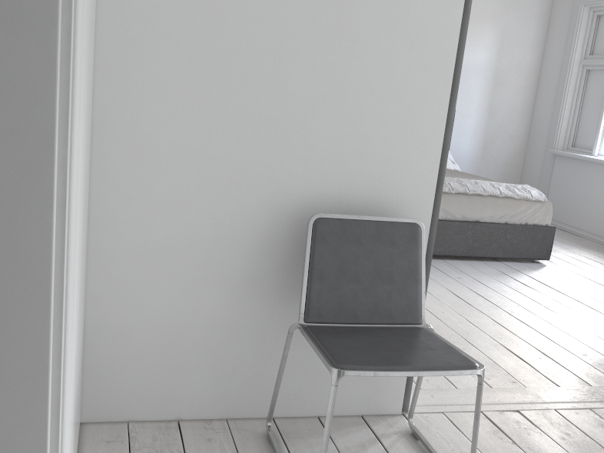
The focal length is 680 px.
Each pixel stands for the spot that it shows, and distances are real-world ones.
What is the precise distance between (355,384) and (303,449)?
1.20ft

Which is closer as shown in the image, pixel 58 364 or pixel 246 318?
pixel 58 364

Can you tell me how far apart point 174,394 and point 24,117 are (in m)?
1.49

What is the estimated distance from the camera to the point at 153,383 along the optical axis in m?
2.36

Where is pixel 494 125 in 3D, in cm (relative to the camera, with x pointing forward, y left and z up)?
(800, -225, 118)

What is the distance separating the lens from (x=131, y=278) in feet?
7.40

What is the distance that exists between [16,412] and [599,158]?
679 centimetres

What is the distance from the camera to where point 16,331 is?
1186 mm

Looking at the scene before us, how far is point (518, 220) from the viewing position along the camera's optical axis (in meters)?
5.44

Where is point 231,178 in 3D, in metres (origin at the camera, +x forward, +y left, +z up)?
(2.27, 0.23, 0.16)

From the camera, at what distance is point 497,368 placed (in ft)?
10.6

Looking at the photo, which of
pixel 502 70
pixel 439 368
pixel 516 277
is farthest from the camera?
pixel 502 70

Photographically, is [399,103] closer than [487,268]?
Yes

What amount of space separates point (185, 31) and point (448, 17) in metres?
0.89

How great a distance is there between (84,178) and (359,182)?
39.2 inches

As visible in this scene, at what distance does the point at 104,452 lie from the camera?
2.15 m

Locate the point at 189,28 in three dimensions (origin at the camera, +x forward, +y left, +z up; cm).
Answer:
(213, 35, 61)

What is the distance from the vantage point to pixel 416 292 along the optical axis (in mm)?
2343

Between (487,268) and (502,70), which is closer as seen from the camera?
(487,268)

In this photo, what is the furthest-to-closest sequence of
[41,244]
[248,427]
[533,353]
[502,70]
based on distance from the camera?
1. [502,70]
2. [533,353]
3. [248,427]
4. [41,244]

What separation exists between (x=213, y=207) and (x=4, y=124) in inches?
46.6

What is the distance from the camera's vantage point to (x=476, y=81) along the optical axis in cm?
782

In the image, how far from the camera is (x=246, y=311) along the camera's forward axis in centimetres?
239
